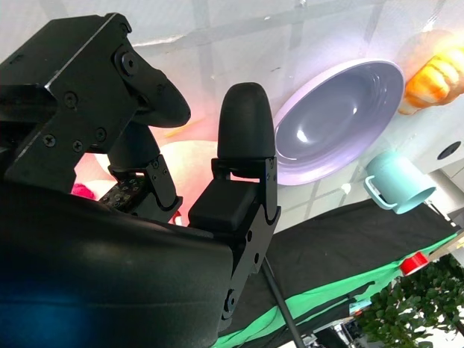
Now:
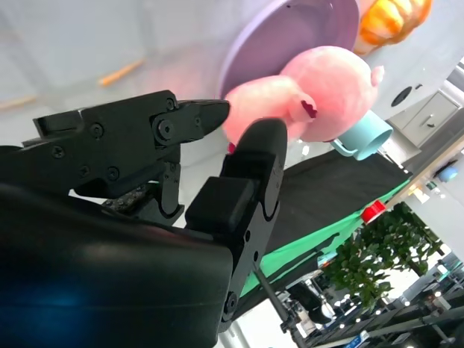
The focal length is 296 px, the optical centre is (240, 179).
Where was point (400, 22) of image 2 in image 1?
[446, 89]
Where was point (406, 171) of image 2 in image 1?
[453, 224]
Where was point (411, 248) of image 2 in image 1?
[459, 307]
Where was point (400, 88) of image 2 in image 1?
[448, 142]
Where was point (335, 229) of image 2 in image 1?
[370, 277]
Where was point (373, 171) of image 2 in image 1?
[416, 221]
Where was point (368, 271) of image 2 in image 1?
[407, 326]
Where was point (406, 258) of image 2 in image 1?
[453, 317]
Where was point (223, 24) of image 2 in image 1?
[275, 89]
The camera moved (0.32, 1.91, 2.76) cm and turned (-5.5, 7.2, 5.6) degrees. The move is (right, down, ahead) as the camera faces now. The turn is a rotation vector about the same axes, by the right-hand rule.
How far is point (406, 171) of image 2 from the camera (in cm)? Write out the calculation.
Match in image 1: (453, 224)
Lens distortion: small
Without the rotation = (453, 224) rotated by (5.5, -7.2, -5.6) degrees = (402, 175)
Shift in x = 402 − 406 = -4 px, too small to triangulate
Depth by eye ≈ 113.5 cm
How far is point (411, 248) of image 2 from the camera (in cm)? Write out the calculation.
Match in image 1: (459, 307)
Lens distortion: small
Without the rotation = (459, 307) rotated by (5.5, -7.2, -5.6) degrees = (409, 248)
Shift in x = 409 − 411 = -2 px, too small to triangulate
Depth by eye ≈ 421.5 cm
